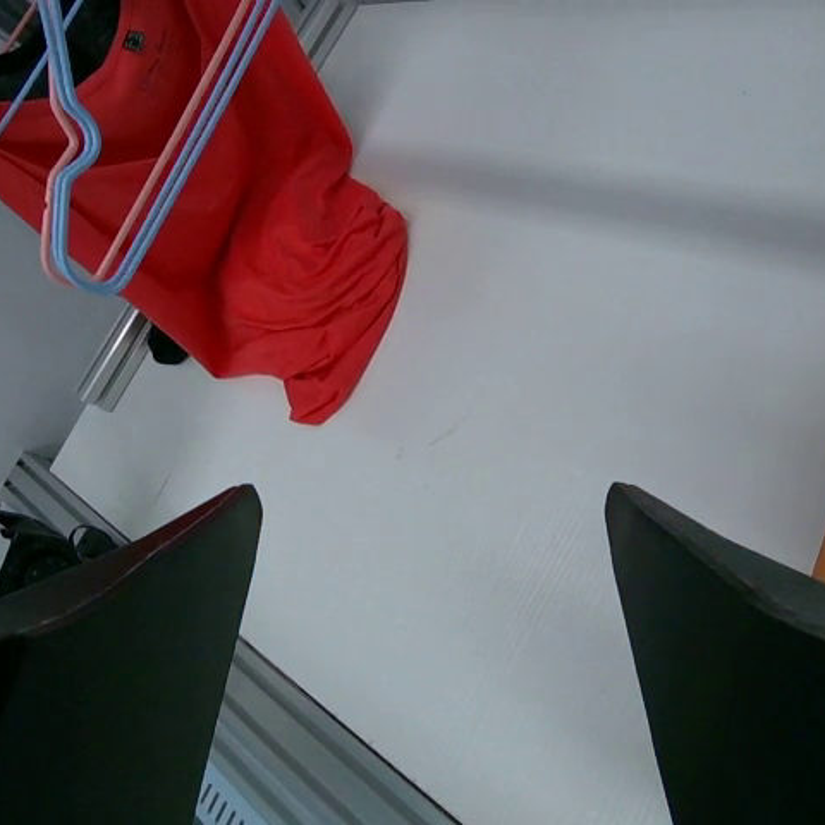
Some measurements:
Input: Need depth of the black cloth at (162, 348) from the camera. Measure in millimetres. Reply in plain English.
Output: The depth is 775mm.
